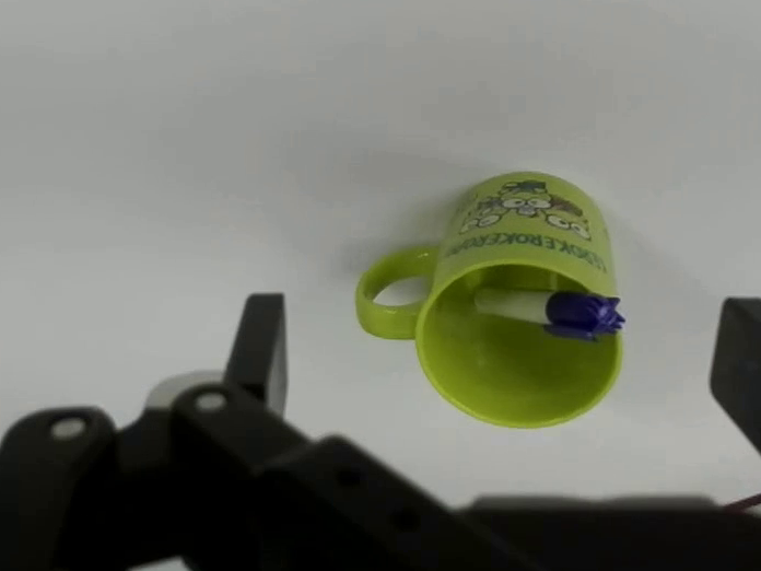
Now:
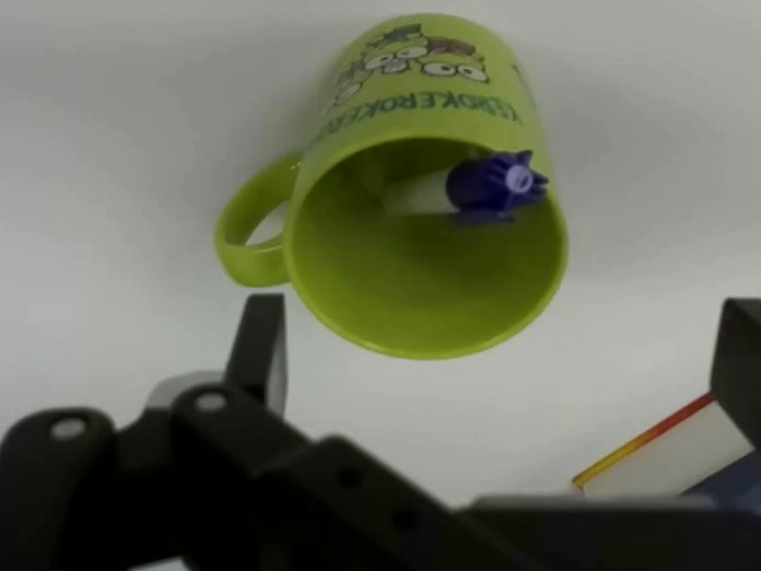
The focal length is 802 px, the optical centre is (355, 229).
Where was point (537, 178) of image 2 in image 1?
[618, 318]
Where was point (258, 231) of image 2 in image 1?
[385, 294]
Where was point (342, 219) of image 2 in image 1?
[452, 306]
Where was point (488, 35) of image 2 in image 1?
[591, 203]
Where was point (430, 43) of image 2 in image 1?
[552, 199]
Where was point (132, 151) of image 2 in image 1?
[297, 209]
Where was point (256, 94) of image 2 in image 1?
[405, 195]
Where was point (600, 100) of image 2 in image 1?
[659, 270]
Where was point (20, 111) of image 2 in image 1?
[225, 157]
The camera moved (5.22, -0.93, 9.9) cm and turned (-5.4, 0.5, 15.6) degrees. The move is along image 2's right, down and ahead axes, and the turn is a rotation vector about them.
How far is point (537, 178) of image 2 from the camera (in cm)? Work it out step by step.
Match in image 1: (618, 318)
Lens distortion: small
Corrected for the turn = (618, 318) rotated by (5.4, -0.5, -15.6) degrees = (614, 170)
Disparity in x = 614 - 537 = 77 px
Pixels from centre = 614 - 355 = 259 px
Depth = (focal length * move right - pixels from centre * move ahead) / disparity = (802 * 5.22 - 259 * 9.9) / 77 = (4186.44 - 2564.1) / 77 = 1622.34 / 77 = 21.1 cm
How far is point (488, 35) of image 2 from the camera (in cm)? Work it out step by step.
Match in image 1: (591, 203)
Lens distortion: small
Corrected for the turn = (591, 203) rotated by (5.4, -0.5, -15.6) degrees = (560, 66)
Disparity in x = 560 - 488 = 72 px
Pixels from centre = 560 - 355 = 205 px
Depth = (focal length * move right - pixels from centre * move ahead) / disparity = (802 * 5.22 - 205 * 9.9) / 72 = (4186.44 - 2029.5) / 72 = 2156.94 / 72 = 30.0 cm
